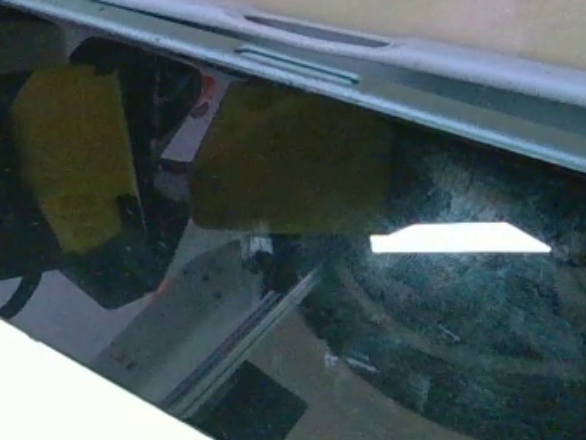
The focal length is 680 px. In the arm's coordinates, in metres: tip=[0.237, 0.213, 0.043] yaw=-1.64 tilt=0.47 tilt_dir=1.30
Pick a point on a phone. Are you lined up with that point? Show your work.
Phone: at (432, 301)
Where the gripper would land: (296, 352)
Offset right in the picture ≈ 0.020 m
Offset up in the picture ≈ 0.014 m
Picture right, in the arm's axes = (cos(yaw), sin(yaw)) = (cos(-1.64), sin(-1.64)) = (-0.069, -0.998)
Picture up, in the arm's axes = (-sin(yaw), cos(yaw)) = (0.998, -0.069)
Move = offset right * picture right + offset up * picture up = 0.020 * (-0.069, -0.998) + 0.014 * (0.998, -0.069) = (0.013, -0.021) m
Goal = tip + move = (0.237, 0.213) + (0.013, -0.021) = (0.250, 0.192) m
Distance to move = sqrt(0.013^2 + (-0.021)^2) = 0.025 m
Lined up (within 0.02 m)? 0.025 >= 0.02, so no
